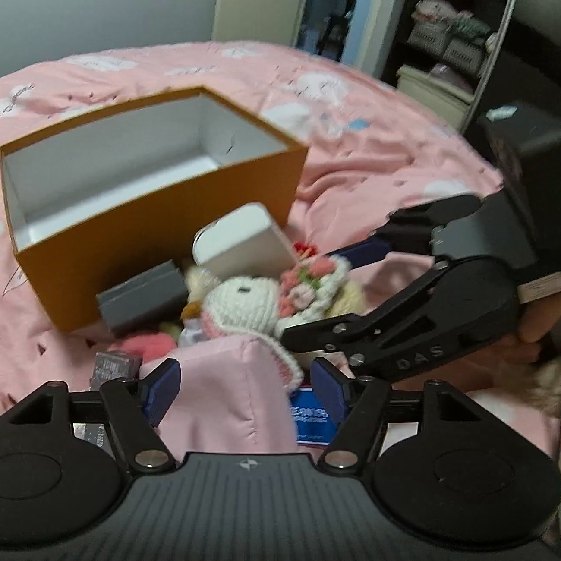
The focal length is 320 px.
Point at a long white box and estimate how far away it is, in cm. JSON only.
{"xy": [241, 241], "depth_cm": 21.7}
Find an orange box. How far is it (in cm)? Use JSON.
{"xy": [159, 241], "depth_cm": 27.0}
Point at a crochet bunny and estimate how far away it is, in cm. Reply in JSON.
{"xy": [241, 306], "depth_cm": 21.4}
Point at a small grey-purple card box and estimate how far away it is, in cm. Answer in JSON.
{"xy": [115, 367], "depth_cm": 19.0}
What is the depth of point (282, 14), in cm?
186.1
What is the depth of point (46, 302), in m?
0.229
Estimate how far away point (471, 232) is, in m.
0.146
